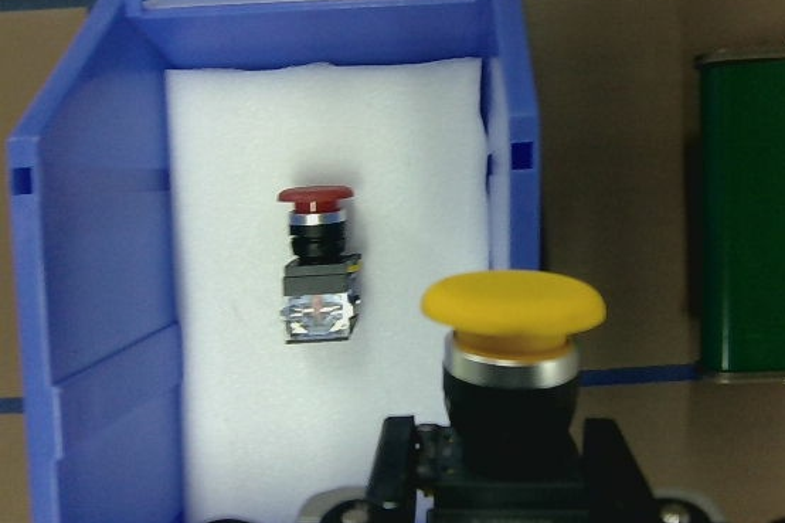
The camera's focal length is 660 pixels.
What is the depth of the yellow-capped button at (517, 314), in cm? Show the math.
Real size ≈ 4.1 cm
Opposite edges: (425, 314), (604, 314)
Apparent size = 604 - 425 = 179 px
Depth = focal length · real size / apparent size = 660 · 4.1 / 179 = 15.1 cm
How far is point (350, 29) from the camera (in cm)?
33.0
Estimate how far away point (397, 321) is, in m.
0.362
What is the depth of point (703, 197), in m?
0.328
